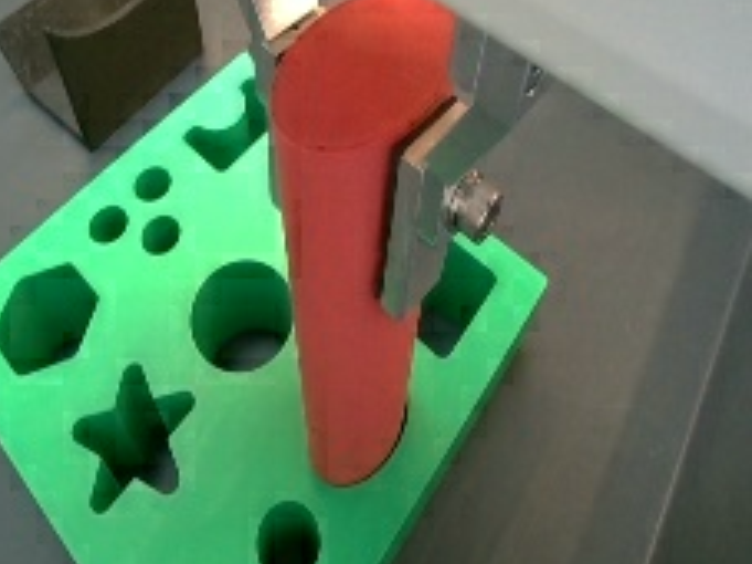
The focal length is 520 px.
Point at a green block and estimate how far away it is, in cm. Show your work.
Position in the image: (104, 353)
Opposite edges: (15, 253), (401, 533)
Size in pixels = √((401 - 15)² + (533 - 253)²) = 477 px
Physical size ≈ 23.1 cm
Depth = focal length × physical size / size in pixels = 520 × 23.1 / 477 = 25.2 cm
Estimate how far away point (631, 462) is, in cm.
28.1
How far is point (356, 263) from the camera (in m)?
0.141
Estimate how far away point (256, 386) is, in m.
0.247
